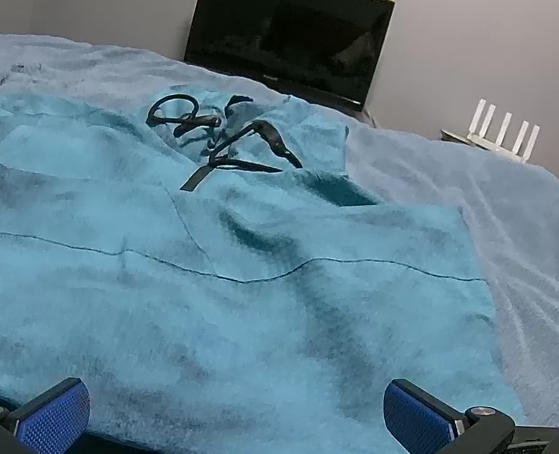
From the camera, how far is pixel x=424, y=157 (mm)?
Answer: about 820 millimeters
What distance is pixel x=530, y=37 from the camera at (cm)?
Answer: about 168.7 centimeters
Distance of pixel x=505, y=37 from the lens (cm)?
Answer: about 172.0 centimeters
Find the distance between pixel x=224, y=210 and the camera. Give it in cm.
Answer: about 41.6 centimeters
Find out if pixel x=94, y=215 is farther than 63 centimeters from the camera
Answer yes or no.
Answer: no
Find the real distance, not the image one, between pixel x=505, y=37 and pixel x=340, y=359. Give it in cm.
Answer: about 195.1 centimeters
